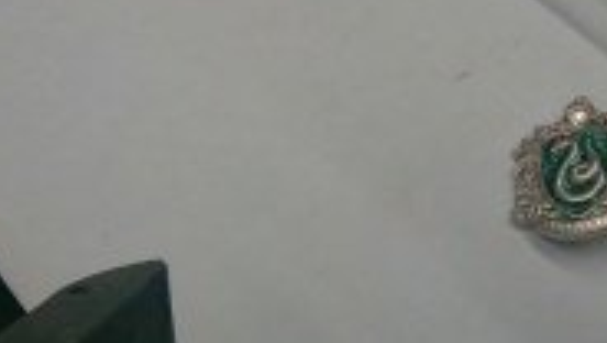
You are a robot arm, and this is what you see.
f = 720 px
Q: depth from camera for the badge
Use a full sentence.
A: The badge sits 162 mm from the camera.
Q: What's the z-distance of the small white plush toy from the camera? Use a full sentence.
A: I can't answer that: there isn't a small white plush toy in the photo.
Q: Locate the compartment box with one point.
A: I can't see the compartment box here.
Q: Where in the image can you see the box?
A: The camera can't see the box from here.
